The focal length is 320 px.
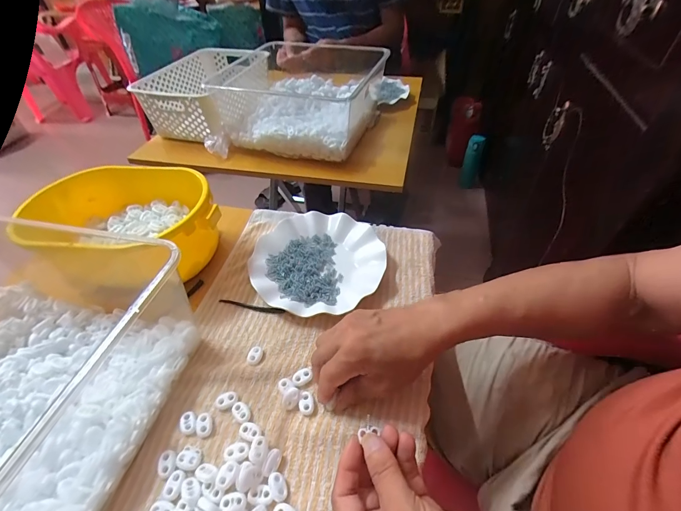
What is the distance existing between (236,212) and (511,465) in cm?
51.9

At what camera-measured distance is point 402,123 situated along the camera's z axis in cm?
82.1

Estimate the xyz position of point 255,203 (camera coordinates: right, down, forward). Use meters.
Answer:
(-0.359, -0.220, 1.373)

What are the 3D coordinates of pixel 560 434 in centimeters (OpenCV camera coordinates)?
(23.9, 19.4, 35.3)

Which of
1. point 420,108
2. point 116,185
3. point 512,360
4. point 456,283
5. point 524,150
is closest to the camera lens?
point 512,360

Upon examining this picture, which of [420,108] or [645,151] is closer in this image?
[645,151]

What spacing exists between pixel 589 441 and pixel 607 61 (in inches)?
18.62

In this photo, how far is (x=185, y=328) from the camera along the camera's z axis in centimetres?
35.8

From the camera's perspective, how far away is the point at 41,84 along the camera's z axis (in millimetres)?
2017

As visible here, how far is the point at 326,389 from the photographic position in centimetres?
30.4

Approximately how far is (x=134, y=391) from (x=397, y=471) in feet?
0.855

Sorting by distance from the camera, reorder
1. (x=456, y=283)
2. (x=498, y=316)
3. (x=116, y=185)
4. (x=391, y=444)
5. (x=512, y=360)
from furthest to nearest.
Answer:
(x=456, y=283), (x=116, y=185), (x=512, y=360), (x=498, y=316), (x=391, y=444)

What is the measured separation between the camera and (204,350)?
1.250 feet

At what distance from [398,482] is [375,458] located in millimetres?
25

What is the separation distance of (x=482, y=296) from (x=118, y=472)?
362 mm

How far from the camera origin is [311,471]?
0.967ft

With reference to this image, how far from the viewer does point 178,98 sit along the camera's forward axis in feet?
2.138

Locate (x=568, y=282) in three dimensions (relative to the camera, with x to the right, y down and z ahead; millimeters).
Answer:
(227, 27, 323)

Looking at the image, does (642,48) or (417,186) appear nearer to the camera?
(642,48)

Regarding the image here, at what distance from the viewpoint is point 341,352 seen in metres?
0.284

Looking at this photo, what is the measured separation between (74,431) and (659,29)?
77.5cm

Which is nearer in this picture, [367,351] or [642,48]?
[367,351]

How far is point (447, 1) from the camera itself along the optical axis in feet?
4.626
